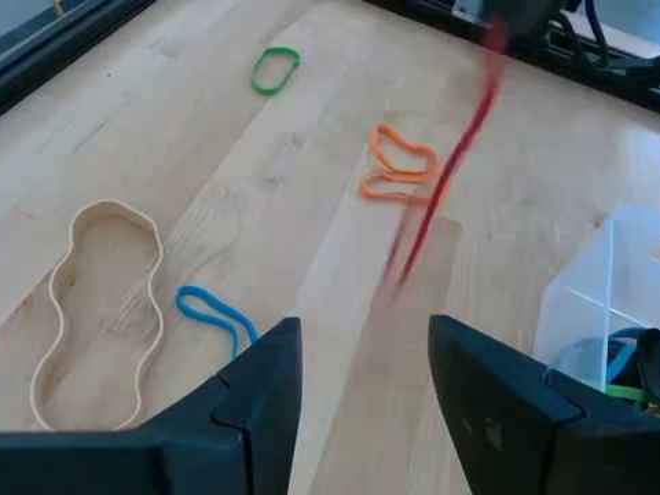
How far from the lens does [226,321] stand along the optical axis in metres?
0.266

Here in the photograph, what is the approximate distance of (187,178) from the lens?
0.325m

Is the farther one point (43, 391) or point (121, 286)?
point (121, 286)

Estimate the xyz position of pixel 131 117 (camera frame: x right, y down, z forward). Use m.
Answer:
(-0.157, -0.102, 0.347)

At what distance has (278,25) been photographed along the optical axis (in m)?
0.461

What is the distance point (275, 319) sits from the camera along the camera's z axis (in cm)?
27.5

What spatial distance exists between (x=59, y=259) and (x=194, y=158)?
119 mm

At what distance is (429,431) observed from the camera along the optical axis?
0.255 m

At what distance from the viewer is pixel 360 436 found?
0.246 meters

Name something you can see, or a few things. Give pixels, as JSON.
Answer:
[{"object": "red rubber band", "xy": [461, 147]}]

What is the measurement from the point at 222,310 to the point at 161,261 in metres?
0.048

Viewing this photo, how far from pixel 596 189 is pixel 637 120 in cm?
15.2

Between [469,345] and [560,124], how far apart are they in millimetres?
451

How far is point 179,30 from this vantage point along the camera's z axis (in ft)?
1.390

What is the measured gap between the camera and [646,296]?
34.4cm

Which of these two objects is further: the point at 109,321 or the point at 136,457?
the point at 109,321

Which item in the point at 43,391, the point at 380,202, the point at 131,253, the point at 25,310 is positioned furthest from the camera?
the point at 380,202

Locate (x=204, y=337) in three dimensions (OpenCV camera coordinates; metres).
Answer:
(-0.074, 0.053, 0.259)
